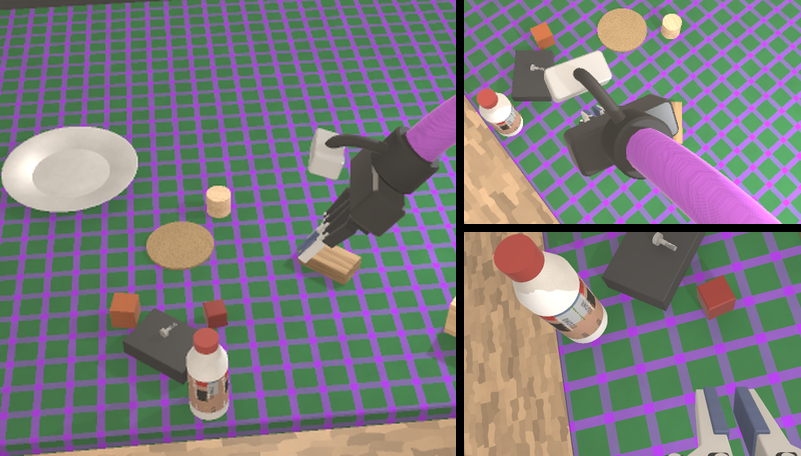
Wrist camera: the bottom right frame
Prompt: The box at (651, 261): how do the jaws need to move on all three axes to get there?
Response: 4.2 cm to the left, then 4.5 cm up, then 19.6 cm forward

Prompt: Relative to the gripper, how far over to the left or right is the bolt?
Response: 3.4 cm to the left

Prompt: Side offset from my fingertips to the bottle?
Response: 11.4 cm to the left

